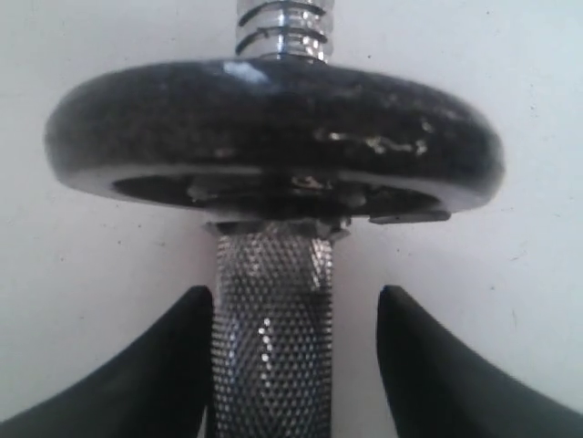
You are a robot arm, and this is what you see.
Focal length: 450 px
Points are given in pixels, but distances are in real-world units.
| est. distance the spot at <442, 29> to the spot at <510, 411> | 15.7 centimeters |
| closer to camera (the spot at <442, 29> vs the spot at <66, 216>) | the spot at <66, 216> |
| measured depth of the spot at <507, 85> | 18.4 centimeters |
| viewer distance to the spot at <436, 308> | 15.5 centimeters |
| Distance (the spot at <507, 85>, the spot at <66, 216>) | 17.2 centimeters |
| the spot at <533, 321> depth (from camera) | 16.1 centimeters |
